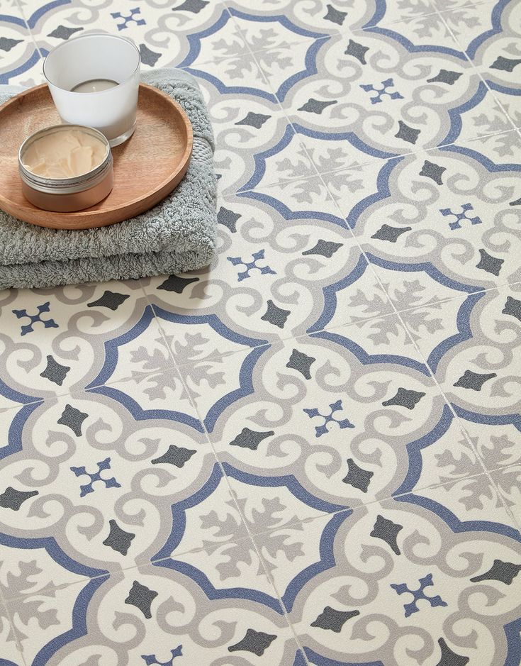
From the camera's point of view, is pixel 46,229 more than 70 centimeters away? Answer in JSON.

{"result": true}

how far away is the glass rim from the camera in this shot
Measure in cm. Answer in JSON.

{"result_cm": 117.1}

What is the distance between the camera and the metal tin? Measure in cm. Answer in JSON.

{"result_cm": 111.1}

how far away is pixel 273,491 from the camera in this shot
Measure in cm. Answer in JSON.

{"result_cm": 106.4}

